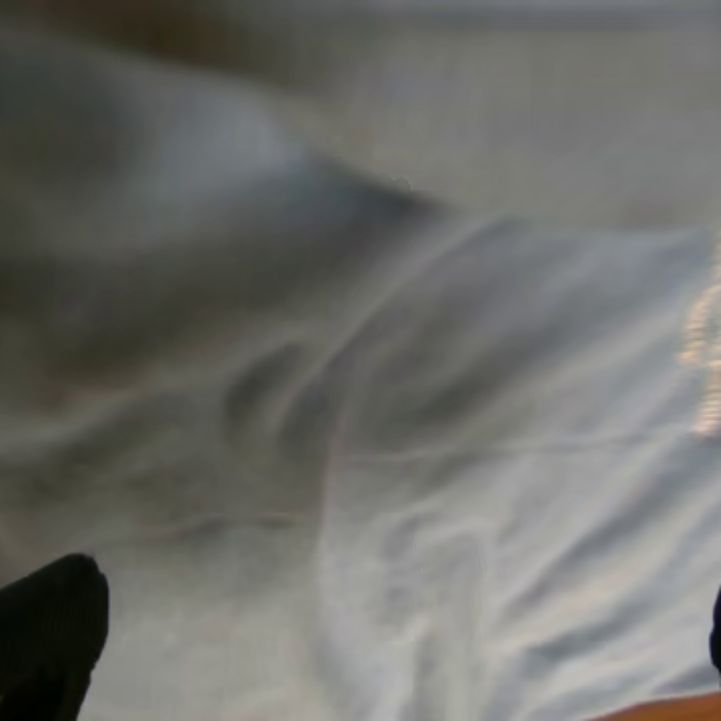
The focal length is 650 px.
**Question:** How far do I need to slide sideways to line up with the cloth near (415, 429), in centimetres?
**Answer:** right 0.1cm

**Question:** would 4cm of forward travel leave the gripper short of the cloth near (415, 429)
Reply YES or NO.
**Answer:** YES

